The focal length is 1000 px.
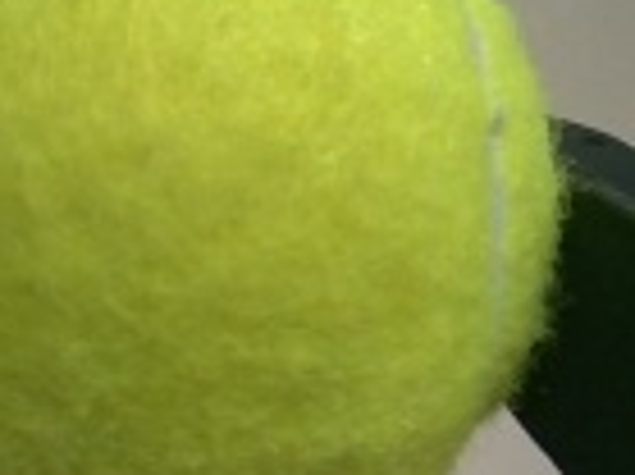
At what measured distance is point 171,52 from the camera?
70mm

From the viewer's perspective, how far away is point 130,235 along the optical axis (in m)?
0.070

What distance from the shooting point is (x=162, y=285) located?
0.071m

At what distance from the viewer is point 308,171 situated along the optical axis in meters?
0.073

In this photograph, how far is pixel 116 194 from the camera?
0.069 m
